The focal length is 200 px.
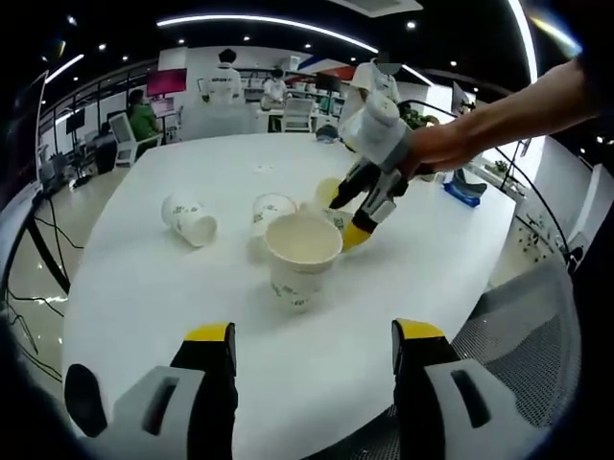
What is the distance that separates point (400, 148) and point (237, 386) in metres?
0.308

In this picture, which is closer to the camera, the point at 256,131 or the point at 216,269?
the point at 216,269

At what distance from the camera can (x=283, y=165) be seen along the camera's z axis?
2.045ft

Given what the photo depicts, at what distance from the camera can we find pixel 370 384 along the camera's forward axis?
16.2cm

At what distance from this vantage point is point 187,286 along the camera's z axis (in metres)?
0.228

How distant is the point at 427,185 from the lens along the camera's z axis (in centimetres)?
70.9

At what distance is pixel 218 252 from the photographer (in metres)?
0.287

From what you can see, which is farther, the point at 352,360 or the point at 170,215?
the point at 170,215

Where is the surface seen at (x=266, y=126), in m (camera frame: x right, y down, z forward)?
(-0.650, -1.431, 2.509)

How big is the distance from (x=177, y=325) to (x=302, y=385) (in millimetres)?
159

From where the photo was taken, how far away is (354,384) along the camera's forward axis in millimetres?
162

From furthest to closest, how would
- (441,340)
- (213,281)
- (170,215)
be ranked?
(170,215), (213,281), (441,340)

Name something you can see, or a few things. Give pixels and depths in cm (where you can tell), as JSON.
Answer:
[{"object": "upright cup", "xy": [302, 257]}, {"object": "tipped cup", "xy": [190, 218], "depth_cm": 25.9}, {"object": "broad white round-edged table", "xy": [144, 287], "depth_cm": 20.4}, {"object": "grey mesh chair", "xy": [523, 335]}]

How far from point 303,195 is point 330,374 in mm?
380

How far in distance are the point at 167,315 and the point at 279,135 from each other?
41.04 inches

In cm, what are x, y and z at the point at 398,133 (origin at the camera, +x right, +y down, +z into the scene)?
(9.3, -10.4, 18.8)

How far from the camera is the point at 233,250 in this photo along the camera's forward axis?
296 mm

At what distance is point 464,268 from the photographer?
0.328m
